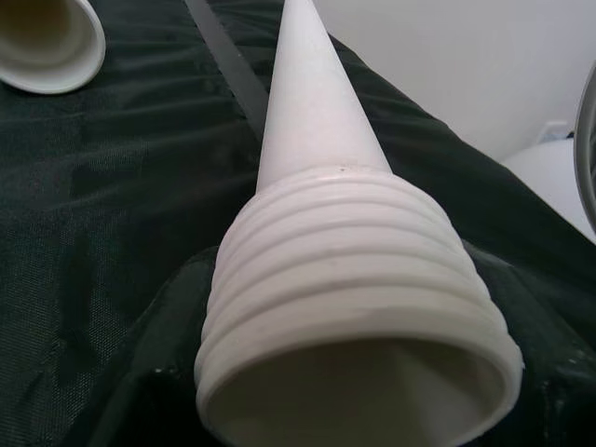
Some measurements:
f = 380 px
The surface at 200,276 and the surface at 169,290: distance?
The distance is about 0.6 cm.
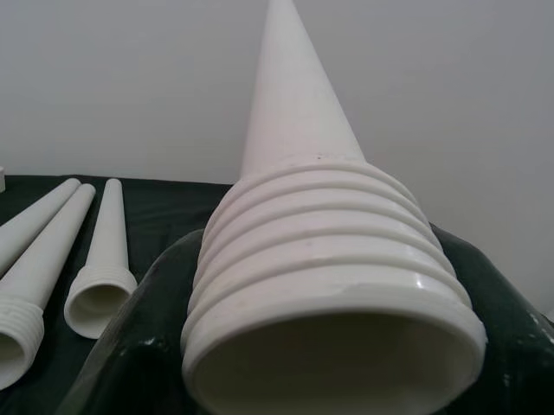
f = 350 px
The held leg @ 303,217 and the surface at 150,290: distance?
The distance is about 3.0 cm.
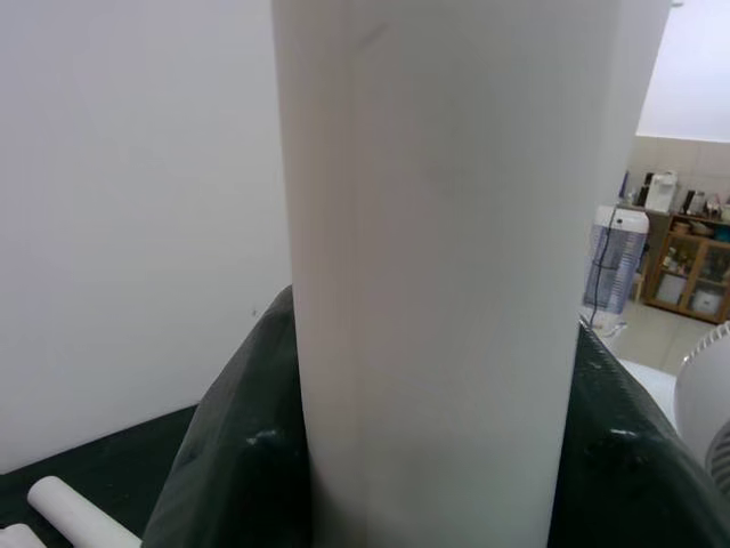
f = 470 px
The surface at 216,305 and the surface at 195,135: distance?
The distance is about 20.0 cm.
